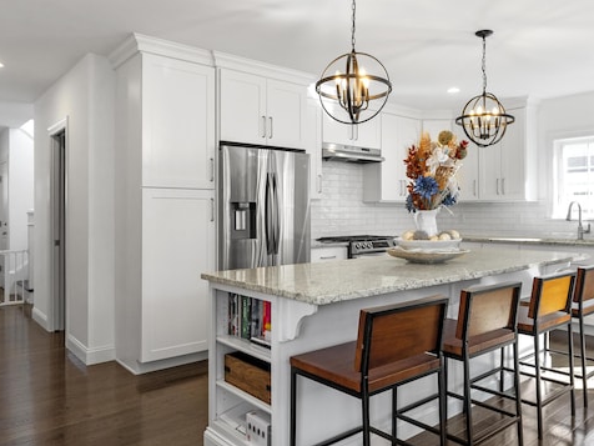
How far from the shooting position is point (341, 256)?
5.12 metres

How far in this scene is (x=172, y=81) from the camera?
396 cm

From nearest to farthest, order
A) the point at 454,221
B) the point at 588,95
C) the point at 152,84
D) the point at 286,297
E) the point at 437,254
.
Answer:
the point at 286,297, the point at 437,254, the point at 152,84, the point at 588,95, the point at 454,221

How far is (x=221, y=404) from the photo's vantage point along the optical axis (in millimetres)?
2577

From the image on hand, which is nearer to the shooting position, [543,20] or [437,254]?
[437,254]

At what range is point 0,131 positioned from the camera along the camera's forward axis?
833 cm

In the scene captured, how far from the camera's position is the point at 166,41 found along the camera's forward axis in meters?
3.89

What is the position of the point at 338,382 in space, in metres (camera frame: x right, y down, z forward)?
(0.16, 0.61, 1.87)

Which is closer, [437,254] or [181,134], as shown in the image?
[437,254]

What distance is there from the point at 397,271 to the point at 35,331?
4.43 metres

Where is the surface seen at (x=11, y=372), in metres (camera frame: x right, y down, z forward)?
(-2.21, 1.16, 4.00)

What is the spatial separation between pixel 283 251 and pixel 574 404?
2505 millimetres

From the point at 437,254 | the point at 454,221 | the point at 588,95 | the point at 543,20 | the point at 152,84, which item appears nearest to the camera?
the point at 437,254

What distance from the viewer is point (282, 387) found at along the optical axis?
2.14 metres

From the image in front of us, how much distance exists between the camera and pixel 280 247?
14.3ft

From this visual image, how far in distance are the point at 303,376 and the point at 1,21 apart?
327 centimetres

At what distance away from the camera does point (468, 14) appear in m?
3.21

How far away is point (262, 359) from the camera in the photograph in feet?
7.30

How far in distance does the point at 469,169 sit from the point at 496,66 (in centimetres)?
192

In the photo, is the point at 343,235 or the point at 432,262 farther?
the point at 343,235

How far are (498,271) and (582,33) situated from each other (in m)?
2.14

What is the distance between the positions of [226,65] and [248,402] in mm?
2834

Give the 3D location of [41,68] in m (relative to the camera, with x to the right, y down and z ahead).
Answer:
(-2.32, -1.42, 4.71)
